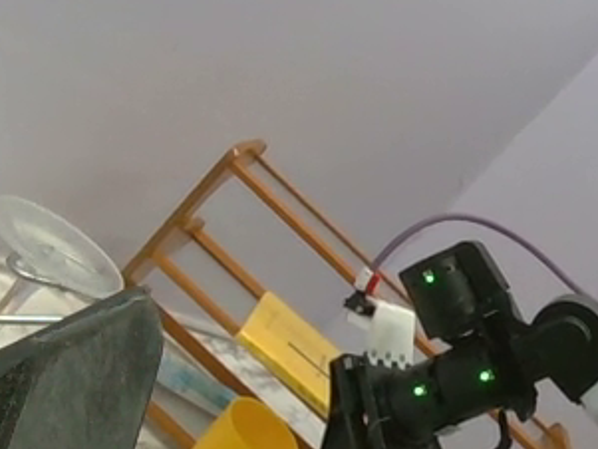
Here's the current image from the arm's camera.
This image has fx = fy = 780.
Prompt: What's the range from the camera to the point at 455,98 in cm?
Response: 109.3 cm.

Prompt: What's the range from the camera to the point at 249,237 in cm?
Response: 112.0 cm.

Prompt: What's the range from the camera to the point at 360,68 in cm?
Response: 99.8 cm.

Prompt: What's the range from the camera to the point at 366,122 in cm?
Response: 106.0 cm.

